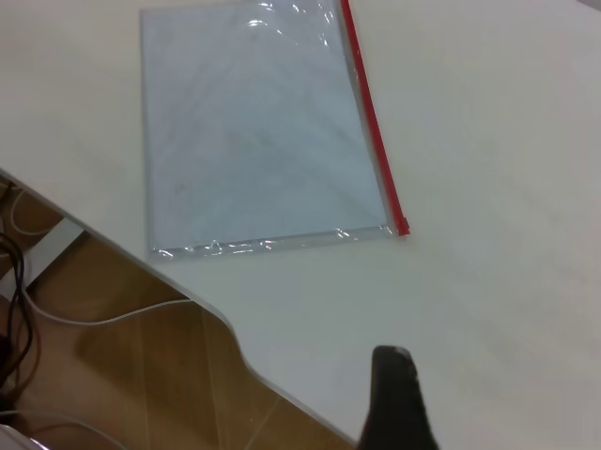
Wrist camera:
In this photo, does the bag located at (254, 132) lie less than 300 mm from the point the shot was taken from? nope
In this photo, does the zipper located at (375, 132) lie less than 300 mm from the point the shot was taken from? nope
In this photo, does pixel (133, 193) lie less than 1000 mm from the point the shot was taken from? yep
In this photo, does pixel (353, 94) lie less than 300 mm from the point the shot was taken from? nope
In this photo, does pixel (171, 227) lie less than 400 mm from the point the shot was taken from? nope
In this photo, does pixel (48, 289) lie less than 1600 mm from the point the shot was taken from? yep
